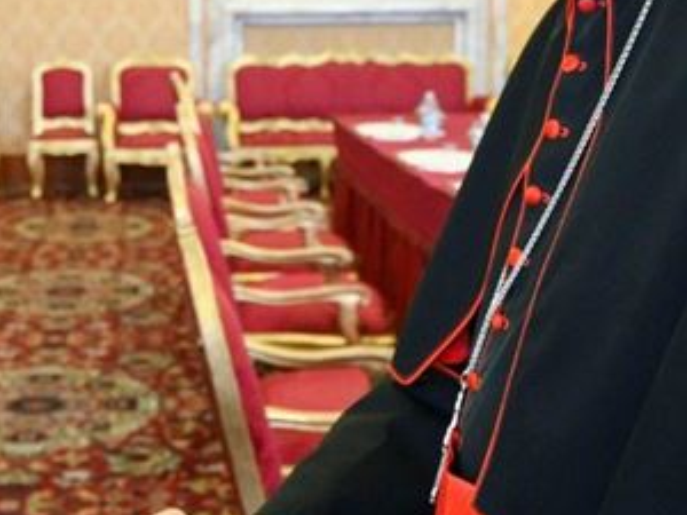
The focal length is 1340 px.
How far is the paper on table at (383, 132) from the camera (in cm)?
659.4
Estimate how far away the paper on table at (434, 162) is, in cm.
536.9
